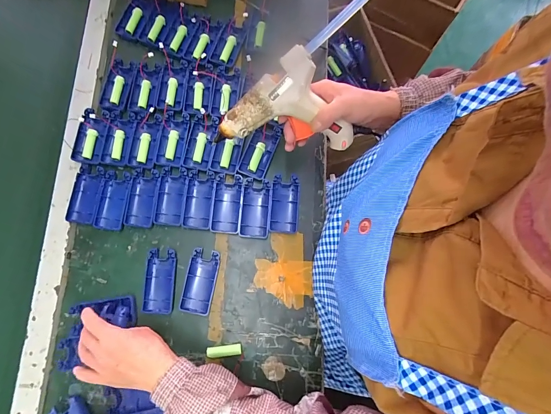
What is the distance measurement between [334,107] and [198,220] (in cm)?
26.1

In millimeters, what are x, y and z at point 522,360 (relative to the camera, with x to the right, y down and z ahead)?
(129, 81, 172)

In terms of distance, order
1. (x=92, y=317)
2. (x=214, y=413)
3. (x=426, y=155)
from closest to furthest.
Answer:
(x=426, y=155), (x=214, y=413), (x=92, y=317)

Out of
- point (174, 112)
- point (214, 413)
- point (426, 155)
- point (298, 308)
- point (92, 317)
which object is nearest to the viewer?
point (426, 155)

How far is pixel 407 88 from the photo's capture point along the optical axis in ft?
1.364

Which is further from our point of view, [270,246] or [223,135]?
[270,246]

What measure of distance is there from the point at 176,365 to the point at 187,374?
0.058 feet

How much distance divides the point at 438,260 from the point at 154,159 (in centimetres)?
42.5

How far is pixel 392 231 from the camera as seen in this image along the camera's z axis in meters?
0.278

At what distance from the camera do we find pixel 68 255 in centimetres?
46.5

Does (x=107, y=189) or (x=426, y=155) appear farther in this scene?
(x=107, y=189)

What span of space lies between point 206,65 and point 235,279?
36.5cm

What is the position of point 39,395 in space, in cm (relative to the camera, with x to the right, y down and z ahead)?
(-33.8, 26.9, 42.0)

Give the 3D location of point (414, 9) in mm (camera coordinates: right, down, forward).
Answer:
(345, -496, 796)

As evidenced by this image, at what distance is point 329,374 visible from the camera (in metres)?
0.516

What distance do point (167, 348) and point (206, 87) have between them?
411mm

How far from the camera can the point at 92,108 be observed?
1.638 ft

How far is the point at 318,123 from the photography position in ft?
1.292

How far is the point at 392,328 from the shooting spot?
0.249m

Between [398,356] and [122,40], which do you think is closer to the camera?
[398,356]

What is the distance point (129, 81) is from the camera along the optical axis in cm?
51.7

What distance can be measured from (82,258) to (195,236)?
178 millimetres

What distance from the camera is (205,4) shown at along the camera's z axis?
55.9cm
